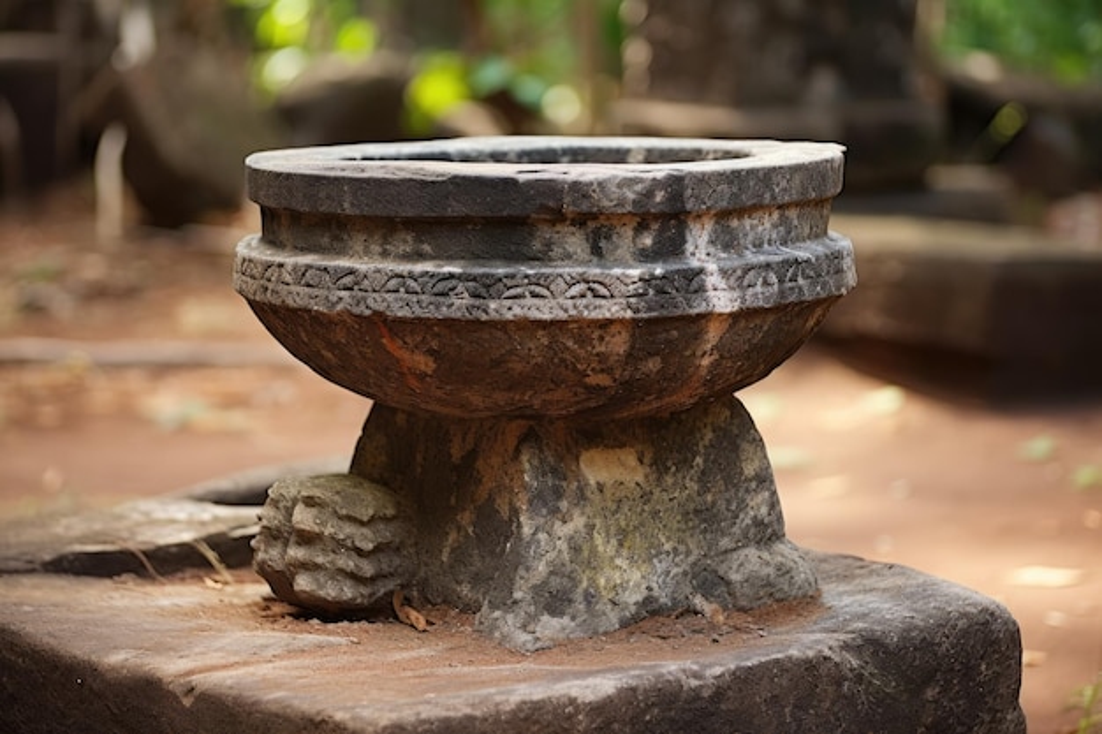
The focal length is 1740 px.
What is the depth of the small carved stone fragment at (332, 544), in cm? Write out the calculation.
Endpoints: (251, 544), (412, 544)
Actual size ≈ 26.6 cm
Size in pixels = 412 - 251 = 161 px
Depth = focal length * actual size / size in pixels = 1740 * 26.6 / 161 = 287.5 cm
